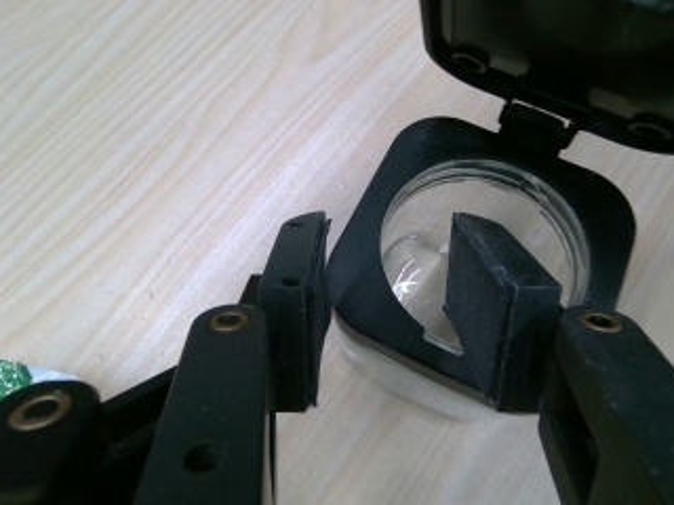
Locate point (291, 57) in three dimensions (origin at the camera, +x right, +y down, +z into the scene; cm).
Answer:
(-2.5, -11.0, 25.9)

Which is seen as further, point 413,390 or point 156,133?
point 156,133

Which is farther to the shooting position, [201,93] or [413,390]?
[201,93]

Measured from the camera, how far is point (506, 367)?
0.076 meters

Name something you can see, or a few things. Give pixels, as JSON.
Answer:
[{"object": "black square collar", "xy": [603, 211]}]

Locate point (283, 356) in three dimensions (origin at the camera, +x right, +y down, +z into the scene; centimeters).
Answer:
(-0.9, 1.8, 7.8)

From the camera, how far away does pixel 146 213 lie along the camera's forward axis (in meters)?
0.225

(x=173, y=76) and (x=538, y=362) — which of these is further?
(x=173, y=76)

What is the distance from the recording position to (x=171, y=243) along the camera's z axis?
0.219 m

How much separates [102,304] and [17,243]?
55mm

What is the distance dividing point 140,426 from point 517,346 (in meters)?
0.059

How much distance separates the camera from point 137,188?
23.1 cm

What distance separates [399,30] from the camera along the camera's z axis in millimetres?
264

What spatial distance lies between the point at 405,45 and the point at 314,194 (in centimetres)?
10.9

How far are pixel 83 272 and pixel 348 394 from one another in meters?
0.134

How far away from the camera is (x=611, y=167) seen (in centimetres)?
22.3

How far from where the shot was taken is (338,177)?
0.749 ft

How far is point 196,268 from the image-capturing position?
21.3 cm
